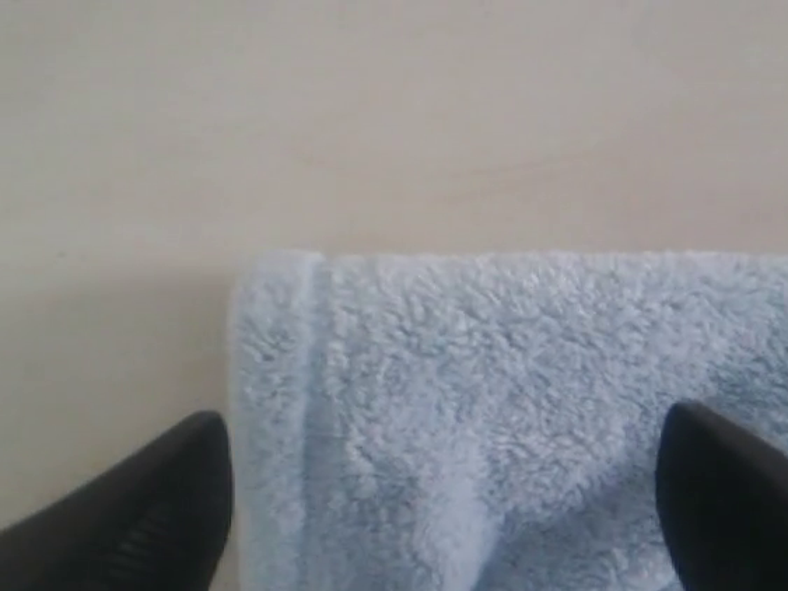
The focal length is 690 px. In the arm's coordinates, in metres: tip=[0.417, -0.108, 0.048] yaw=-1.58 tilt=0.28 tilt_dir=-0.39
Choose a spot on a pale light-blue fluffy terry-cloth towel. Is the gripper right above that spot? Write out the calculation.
Pale light-blue fluffy terry-cloth towel: at (445, 419)
Going straight down, the gripper lands at: (435, 425)
Offset right in the picture ≈ 0.002 m
Offset up in the picture ≈ 0.001 m
Picture right, in the arm's axes = (cos(yaw), sin(yaw)) = (cos(-1.58), sin(-1.58)) = (-0.009, -1.000)
Picture up, in the arm's axes = (-sin(yaw), cos(yaw)) = (1.000, -0.009)
Move = offset right · picture right + offset up · picture up = 0.002 · (-0.009, -1.000) + 0.001 · (1.000, -0.009) = (0.001, -0.002) m
New position = tip + move = (0.417, -0.108) + (0.001, -0.002) = (0.418, -0.110) m
Distance to move = √(0.001² + (-0.002)²) = 0.002 m
Lined up (within 0.02 m)? 0.002 < 0.02, so yes
